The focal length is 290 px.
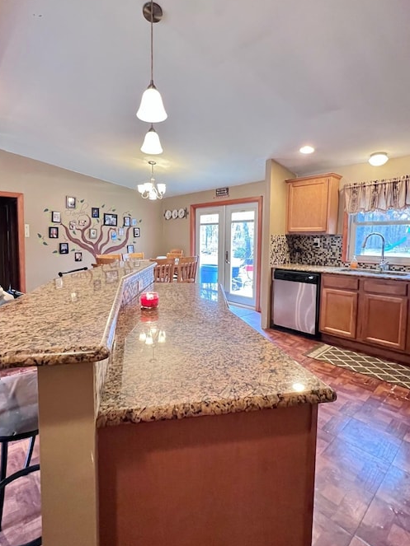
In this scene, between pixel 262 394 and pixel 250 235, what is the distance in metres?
4.55

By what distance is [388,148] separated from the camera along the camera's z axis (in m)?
3.16

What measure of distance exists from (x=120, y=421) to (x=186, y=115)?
9.27ft

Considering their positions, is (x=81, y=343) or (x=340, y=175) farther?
(x=340, y=175)

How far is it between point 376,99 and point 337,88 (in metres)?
0.35

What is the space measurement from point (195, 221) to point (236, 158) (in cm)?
226

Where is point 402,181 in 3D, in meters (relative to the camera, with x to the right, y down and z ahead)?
(2.14, -1.01, 3.26)

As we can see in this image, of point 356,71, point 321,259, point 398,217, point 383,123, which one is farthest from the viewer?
point 321,259

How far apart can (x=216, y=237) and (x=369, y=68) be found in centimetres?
386

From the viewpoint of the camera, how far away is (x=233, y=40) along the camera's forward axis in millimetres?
1785

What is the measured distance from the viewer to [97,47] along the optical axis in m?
1.90

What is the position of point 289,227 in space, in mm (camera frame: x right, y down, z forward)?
(1136, -632, 4011)

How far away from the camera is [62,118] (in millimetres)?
2986

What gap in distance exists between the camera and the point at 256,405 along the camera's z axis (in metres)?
0.68

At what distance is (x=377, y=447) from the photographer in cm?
187

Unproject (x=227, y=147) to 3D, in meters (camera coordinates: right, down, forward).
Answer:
(0.26, -1.54, 3.44)

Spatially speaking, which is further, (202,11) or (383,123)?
(383,123)

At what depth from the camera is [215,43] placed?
1.82m

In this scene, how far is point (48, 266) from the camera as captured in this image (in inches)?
190

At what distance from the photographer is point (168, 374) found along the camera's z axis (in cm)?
80

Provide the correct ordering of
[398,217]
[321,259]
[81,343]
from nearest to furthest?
1. [81,343]
2. [398,217]
3. [321,259]

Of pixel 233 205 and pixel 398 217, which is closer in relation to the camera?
pixel 398 217

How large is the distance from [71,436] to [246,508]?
1.59ft
